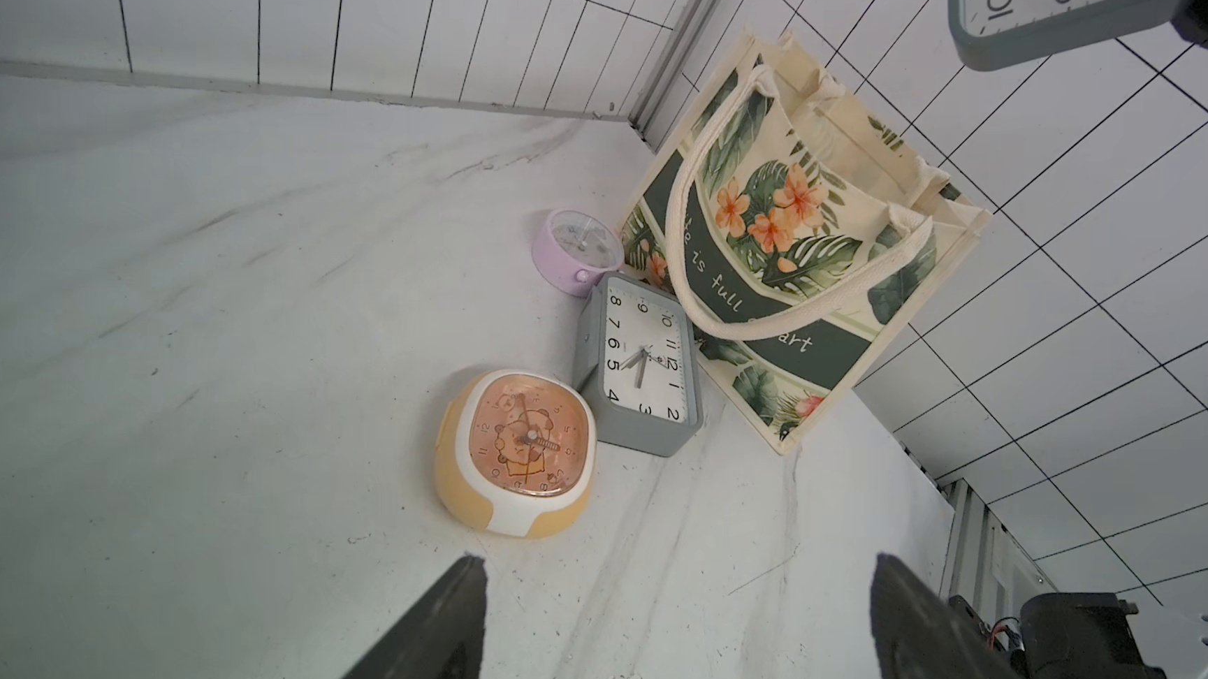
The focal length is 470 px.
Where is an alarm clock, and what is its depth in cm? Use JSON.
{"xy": [515, 452], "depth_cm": 28.7}
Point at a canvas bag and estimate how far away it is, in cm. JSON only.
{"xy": [799, 228], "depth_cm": 35.0}
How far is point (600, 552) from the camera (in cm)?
31.9
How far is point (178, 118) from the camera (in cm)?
33.6
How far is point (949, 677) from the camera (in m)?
0.07
